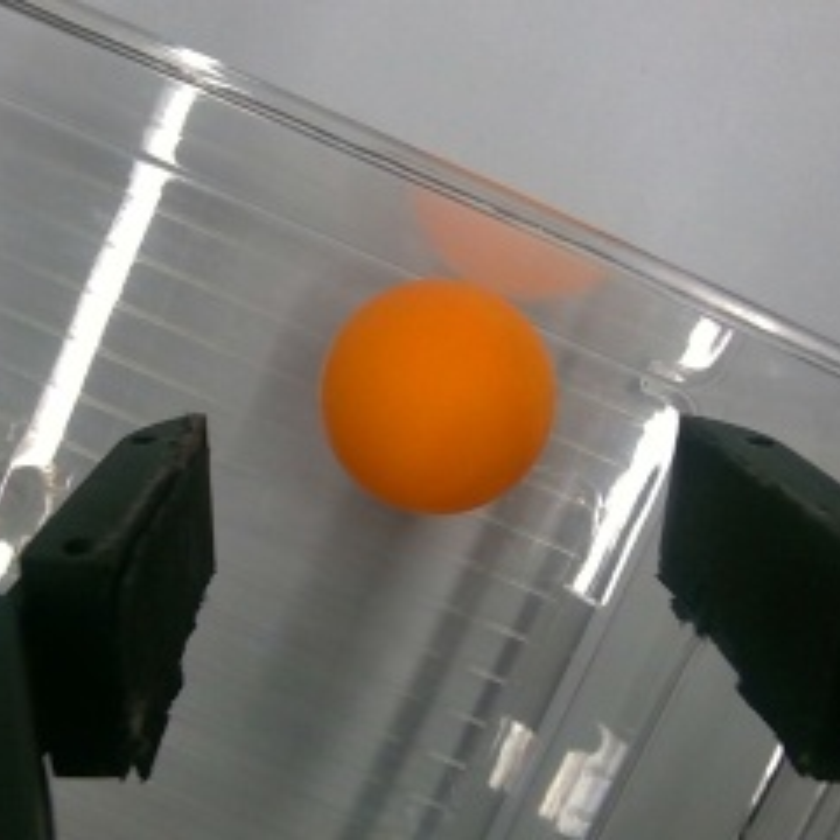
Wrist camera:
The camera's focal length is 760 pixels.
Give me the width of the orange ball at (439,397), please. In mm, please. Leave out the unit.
39
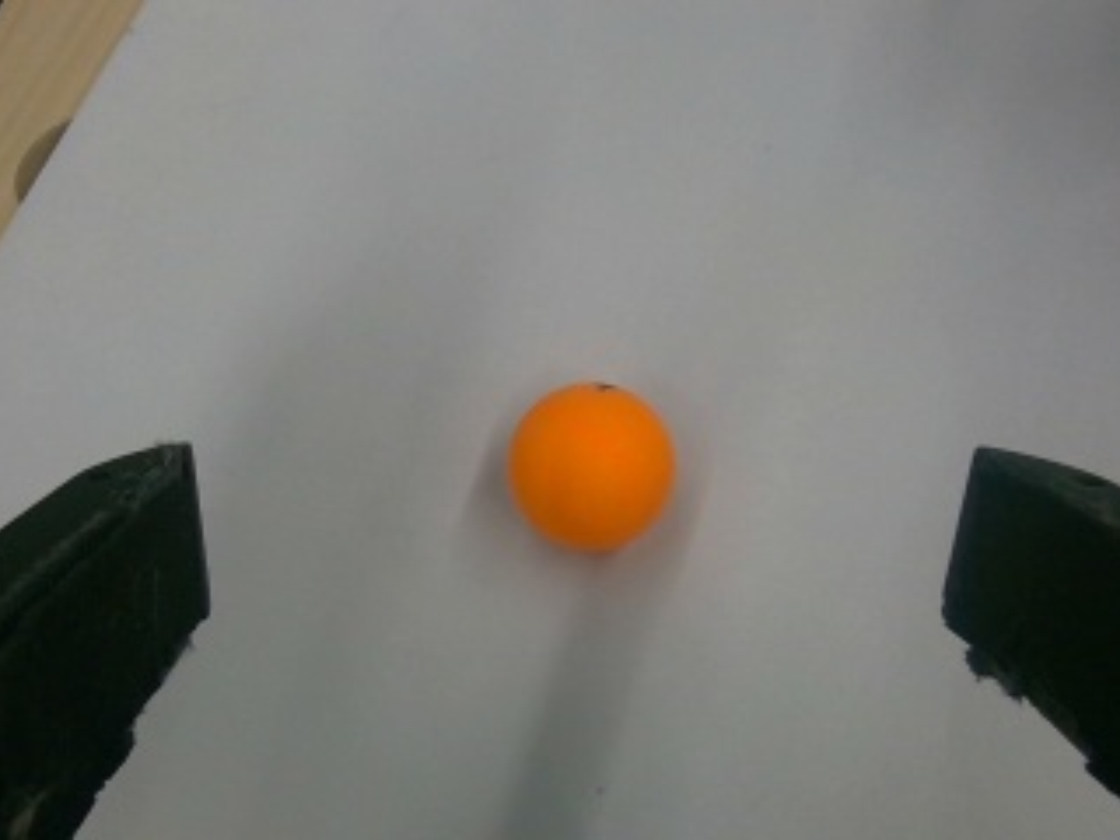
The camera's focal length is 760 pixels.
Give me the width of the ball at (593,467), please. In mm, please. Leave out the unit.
40
